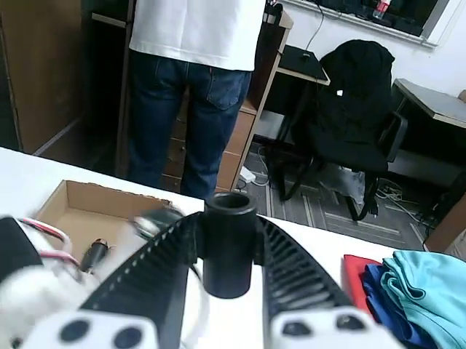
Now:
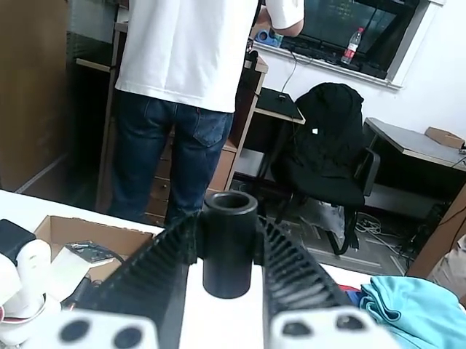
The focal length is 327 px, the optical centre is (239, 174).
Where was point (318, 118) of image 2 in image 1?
[344, 79]
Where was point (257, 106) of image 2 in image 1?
[279, 65]
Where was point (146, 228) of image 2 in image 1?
[163, 195]
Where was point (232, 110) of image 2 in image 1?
[253, 70]
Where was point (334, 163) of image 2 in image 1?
[358, 128]
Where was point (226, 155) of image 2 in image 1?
[245, 118]
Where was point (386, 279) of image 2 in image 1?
[410, 254]
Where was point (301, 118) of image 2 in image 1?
[325, 79]
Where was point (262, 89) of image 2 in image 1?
[286, 46]
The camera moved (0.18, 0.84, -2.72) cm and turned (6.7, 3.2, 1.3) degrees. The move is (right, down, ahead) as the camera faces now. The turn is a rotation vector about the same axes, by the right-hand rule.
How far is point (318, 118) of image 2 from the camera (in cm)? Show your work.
Match in image 1: (344, 79)
Lens distortion: small
Without the rotation = (344, 79) rotated by (-6.7, -3.2, -1.3) degrees = (320, 118)
Shift in x = 320 - 318 = 2 px, too small to triangulate
Depth ≈ 193.2 cm
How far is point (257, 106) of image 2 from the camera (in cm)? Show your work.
Match in image 1: (279, 65)
Lens distortion: small
Without the rotation = (279, 65) rotated by (-6.7, -3.2, -1.3) degrees = (258, 106)
Shift in x = 258 - 257 = 1 px, too small to triangulate
Depth ≈ 160.1 cm
